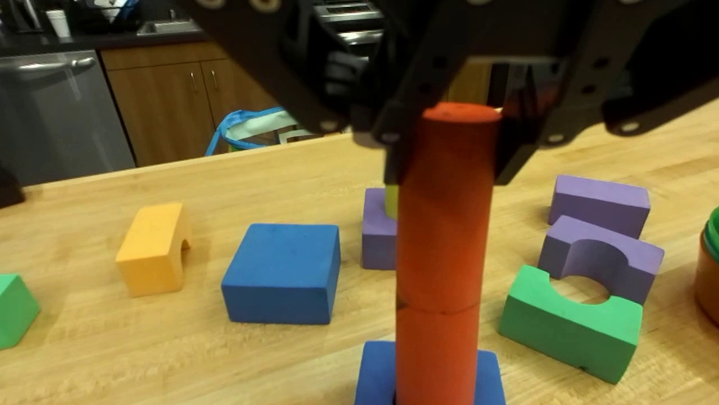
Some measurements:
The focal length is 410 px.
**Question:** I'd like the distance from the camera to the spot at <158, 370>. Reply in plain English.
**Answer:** Depth: 16.5 centimetres.

